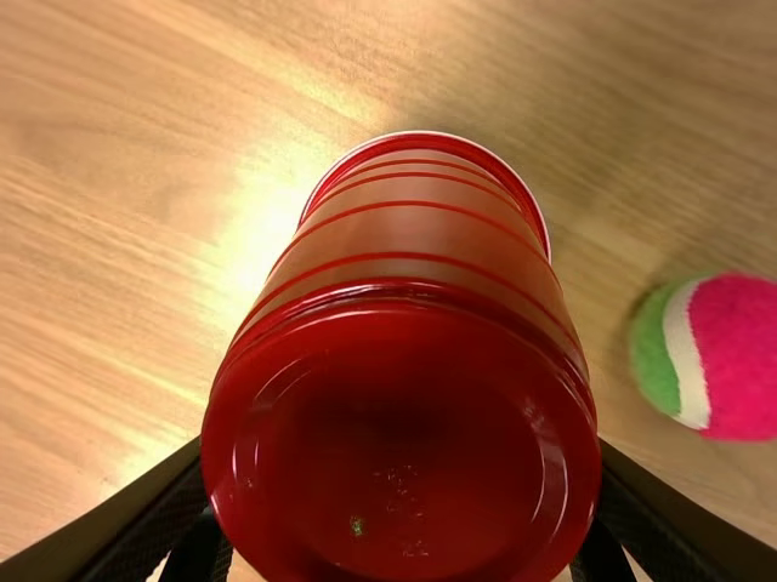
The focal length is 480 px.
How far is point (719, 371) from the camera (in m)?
0.16
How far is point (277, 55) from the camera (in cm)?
18.6
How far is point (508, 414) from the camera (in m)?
0.07
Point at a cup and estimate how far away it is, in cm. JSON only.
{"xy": [401, 423], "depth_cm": 6.7}
